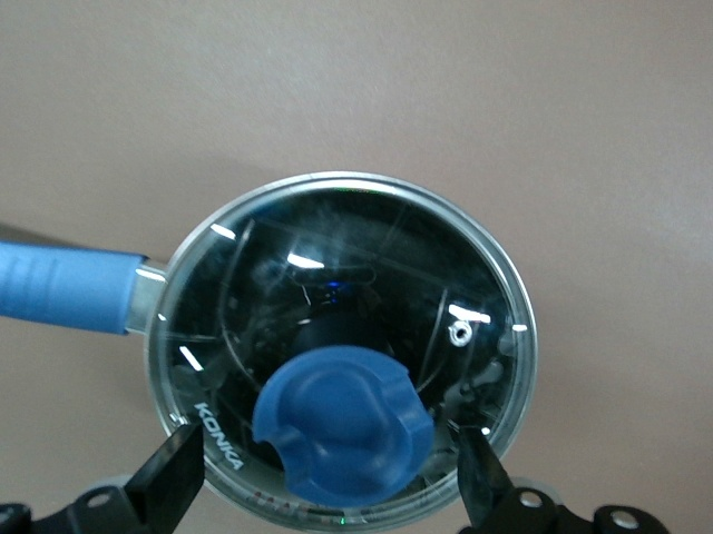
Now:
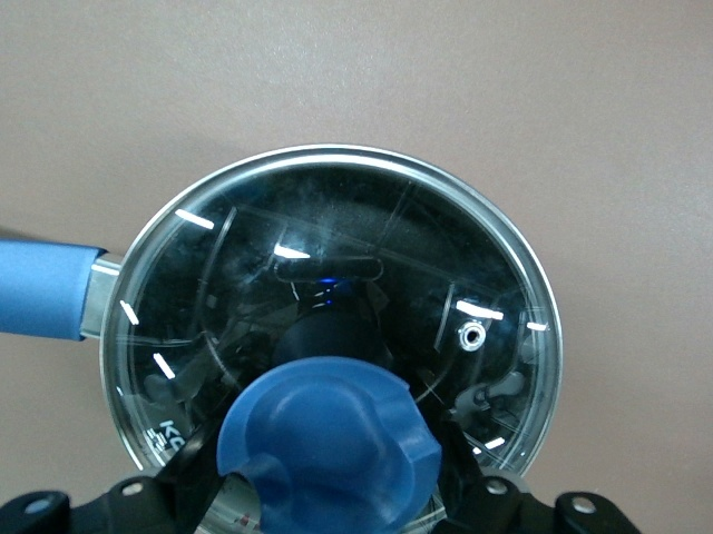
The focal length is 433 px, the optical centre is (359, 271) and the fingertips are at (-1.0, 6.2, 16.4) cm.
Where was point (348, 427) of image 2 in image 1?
[358, 404]
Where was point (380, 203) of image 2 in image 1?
[384, 220]
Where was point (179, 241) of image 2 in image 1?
[217, 252]
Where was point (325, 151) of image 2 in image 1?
[340, 179]
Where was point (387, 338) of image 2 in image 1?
[388, 335]
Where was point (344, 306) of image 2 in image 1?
[346, 306]
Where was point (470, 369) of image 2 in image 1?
[460, 365]
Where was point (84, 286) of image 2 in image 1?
[130, 288]
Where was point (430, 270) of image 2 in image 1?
[426, 277]
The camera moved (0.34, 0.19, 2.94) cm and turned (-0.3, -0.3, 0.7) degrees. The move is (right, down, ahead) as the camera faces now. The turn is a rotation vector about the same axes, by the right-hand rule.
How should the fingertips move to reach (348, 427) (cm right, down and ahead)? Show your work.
Same point in image 1: (358, 404)
Lens distortion: small
With the camera's turn undone = (358, 404) rotated by (0.3, 0.3, -0.7) degrees = (362, 402)
Shift in y = 402 - 427 = -25 px
Pixels from centre = 402 - 271 = 131 px
Depth = (focal length * move down - pixels from centre * move ahead) / shift = (433 * 0.19 - 131 * 2.94) / (-25) = (82.27 - 385.14) / (-25) = -302.87 / (-25) = 12.1 cm
Right of the camera = (x - centre x) * depth / focal length = (348 - 359) * 12.1 / 433 = -0.3 cm
Down from the camera = (y - centre y) * depth / focal length = (427 - 271) * 12.1 / 433 = 4.4 cm
Offset = (right, down, depth) - fingertips = (-0.3, 4.4, 12.1) - (-1.0, 6.2, 16.4) = (0.7, -1.8, -4.3) cm
If I closed now, would that point be between the fingertips? no
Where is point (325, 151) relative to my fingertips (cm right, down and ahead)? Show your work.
Same point in image 1: (340, 179)
Lens distortion: small
With the camera's turn undone = (340, 179) rotated by (0.3, 0.3, -0.7) degrees = (341, 177)
Shift in y = 177 - 151 = 26 px
Pixels from centre = 177 - 271 = -94 px
Depth = (focal length * move down - pixels from centre * move ahead) / shift = (433 * 0.19 - (-94) * 2.94) / 26 = (82.27 - (-276.36)) / 26 = 358.63 / 26 = 13.8 cm
Right of the camera = (x - centre x) * depth / focal length = (325 - 359) * 13.8 / 433 = -1.1 cm
Down from the camera = (y - centre y) * depth / focal length = (151 - 271) * 13.8 / 433 = -3.8 cm
Offset = (right, down, depth) - fingertips = (-1.1, -3.8, 13.8) - (-1.0, 6.2, 16.4) = (-0.1, -10.0, -2.6) cm
If I closed now, would that point be between the fingertips? no
